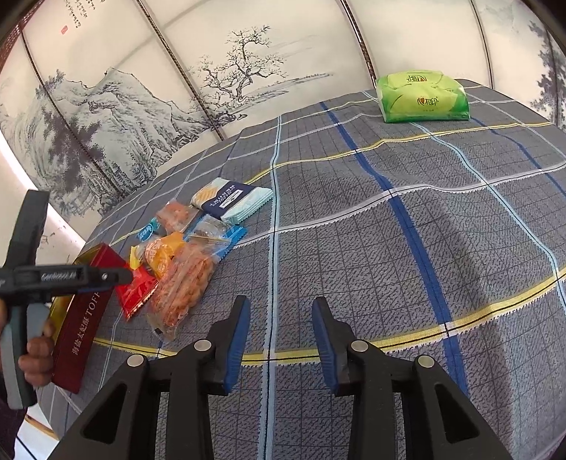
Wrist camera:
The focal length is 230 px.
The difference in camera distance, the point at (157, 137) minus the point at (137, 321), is 45 cm.
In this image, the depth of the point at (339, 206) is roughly 19 cm.
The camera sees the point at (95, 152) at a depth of 62 cm.
